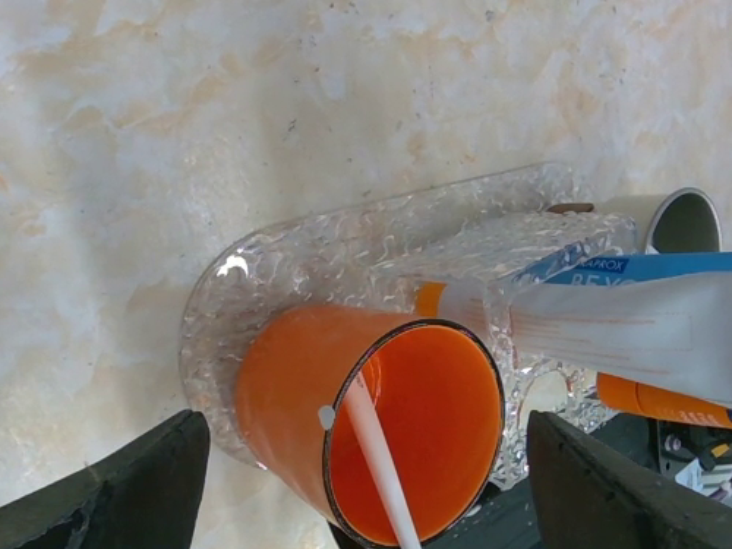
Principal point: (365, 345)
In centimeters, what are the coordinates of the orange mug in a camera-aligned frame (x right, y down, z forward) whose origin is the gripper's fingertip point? (2.4, -1.3, 12.3)
